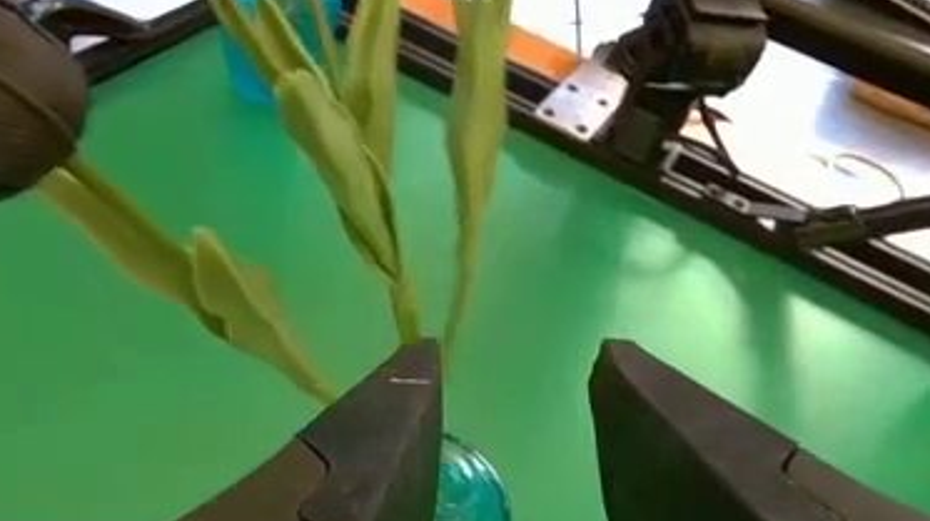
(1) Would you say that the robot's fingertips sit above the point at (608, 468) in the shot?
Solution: Yes.
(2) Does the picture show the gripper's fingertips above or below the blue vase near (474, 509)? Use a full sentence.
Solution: The gripper's fingertips appear above the blue vase near (474, 509) in the picture.
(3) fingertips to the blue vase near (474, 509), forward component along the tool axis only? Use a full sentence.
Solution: To be level with the blue vase near (474, 509), the gripper must still advance 6.5 in.
